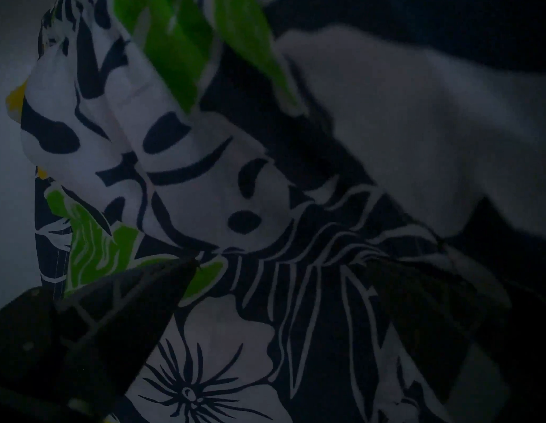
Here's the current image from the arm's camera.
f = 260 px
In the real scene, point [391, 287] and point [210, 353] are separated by 13 centimeters, point to point.
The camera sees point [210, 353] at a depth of 16 centimeters.
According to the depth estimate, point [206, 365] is 16 centimeters from the camera.
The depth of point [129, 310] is 7 centimeters.
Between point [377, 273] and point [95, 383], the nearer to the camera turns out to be point [95, 383].
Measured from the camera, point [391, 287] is 9 centimeters away.
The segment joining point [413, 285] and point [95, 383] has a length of 10 centimeters.
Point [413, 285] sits 8 centimeters from the camera.
